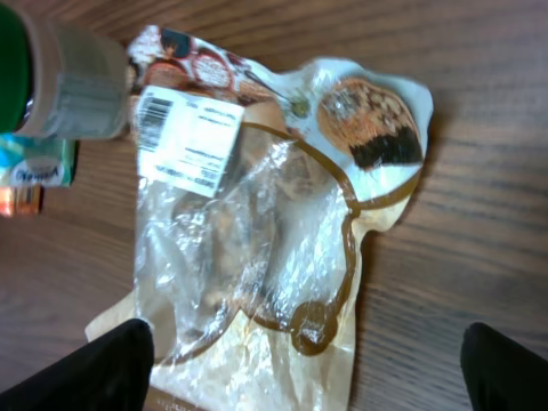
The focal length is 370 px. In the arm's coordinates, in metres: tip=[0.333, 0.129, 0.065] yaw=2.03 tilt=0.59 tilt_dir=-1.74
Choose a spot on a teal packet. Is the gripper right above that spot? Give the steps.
Teal packet: pixel (24, 161)
Spot straight below the gripper: (391, 272)
Error right in the image ≈ -0.237 m
Error up in the image ≈ 0.048 m
Image right, in the arm's axes = (cos(yaw), sin(yaw)) = (cos(2.03), sin(2.03)) = (-0.443, 0.896)
Image up, in the arm's axes = (-sin(yaw), cos(yaw)) = (-0.896, -0.443)
Move = error right * image right + error up * image up = -0.237 * (-0.443, 0.896) + 0.048 * (-0.896, -0.443) = (0.062, -0.234) m
Target = tip + move = (0.333, 0.129) + (0.062, -0.234) = (0.395, -0.105) m
Length of the move = sqrt(0.062^2 + (-0.234)^2) = 0.242 m
Lined up (within 0.02 m)? 0.242 >= 0.02, so no
